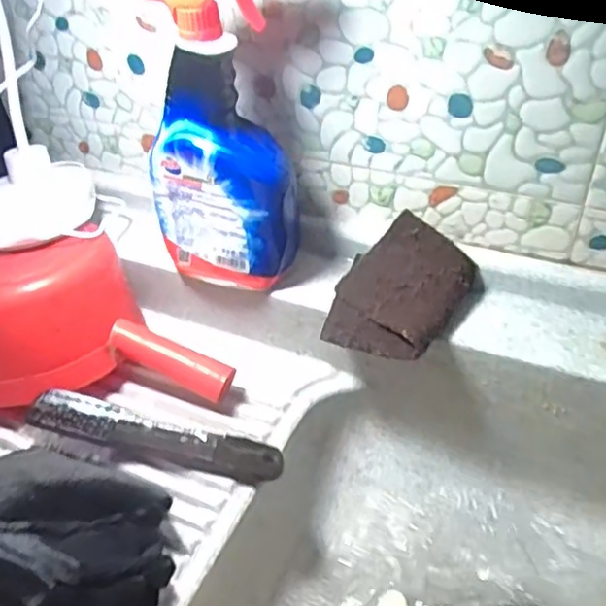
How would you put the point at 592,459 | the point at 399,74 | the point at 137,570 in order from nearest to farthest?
the point at 137,570 → the point at 399,74 → the point at 592,459

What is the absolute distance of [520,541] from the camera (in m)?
0.561

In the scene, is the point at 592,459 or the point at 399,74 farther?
the point at 592,459

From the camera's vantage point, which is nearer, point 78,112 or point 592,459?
point 592,459

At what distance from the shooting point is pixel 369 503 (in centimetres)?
58.8

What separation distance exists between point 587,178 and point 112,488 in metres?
0.403

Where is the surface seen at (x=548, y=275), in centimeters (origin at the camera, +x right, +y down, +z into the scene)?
(19.7, -2.2, 51.8)

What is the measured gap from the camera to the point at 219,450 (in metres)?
0.502

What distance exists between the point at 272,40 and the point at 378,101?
9.7 cm

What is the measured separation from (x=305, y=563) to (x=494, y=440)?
0.639 ft

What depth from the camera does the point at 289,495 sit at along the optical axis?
21.29 inches

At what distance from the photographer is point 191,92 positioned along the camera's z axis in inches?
18.56

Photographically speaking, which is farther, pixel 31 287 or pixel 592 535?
pixel 592 535

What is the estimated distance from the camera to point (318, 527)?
573 mm

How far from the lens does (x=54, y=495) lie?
1.349 ft

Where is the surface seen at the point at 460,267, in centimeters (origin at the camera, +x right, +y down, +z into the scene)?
(12.9, -2.9, 52.6)

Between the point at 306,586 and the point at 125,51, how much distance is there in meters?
0.488

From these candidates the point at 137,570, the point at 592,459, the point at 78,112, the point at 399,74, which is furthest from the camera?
the point at 78,112

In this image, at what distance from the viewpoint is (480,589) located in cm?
55.3

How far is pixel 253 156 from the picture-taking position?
512 mm

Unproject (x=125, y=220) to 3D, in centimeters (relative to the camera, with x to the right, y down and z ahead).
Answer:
(-17.9, -8.3, 63.5)

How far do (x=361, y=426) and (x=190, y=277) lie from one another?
213mm

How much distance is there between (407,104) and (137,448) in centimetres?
34.3
